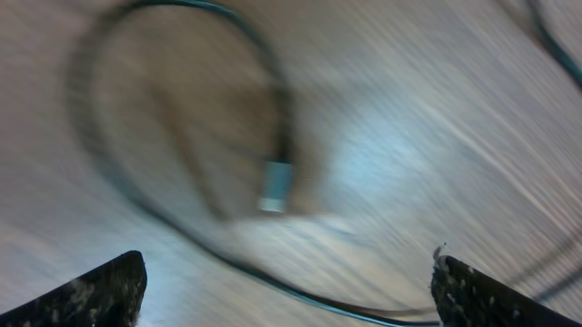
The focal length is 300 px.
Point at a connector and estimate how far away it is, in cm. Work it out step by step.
Location: (279, 169)
Endpoints: (272, 211), (280, 162)
Span in the image = sqrt((280 - 272)**2 + (211 - 162)**2) = 50 px
Physical span ~ 2.9 cm
Depth = focal length * physical span / span in the image = 300 * 2.9 / 50 = 17.4 cm
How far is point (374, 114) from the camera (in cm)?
16.2
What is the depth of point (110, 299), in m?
0.078
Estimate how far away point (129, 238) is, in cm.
16.5
